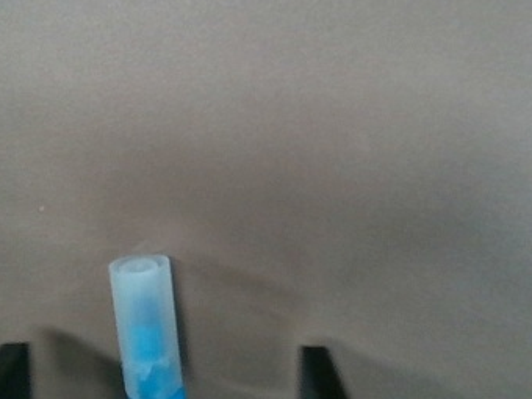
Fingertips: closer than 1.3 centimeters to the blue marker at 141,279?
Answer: No
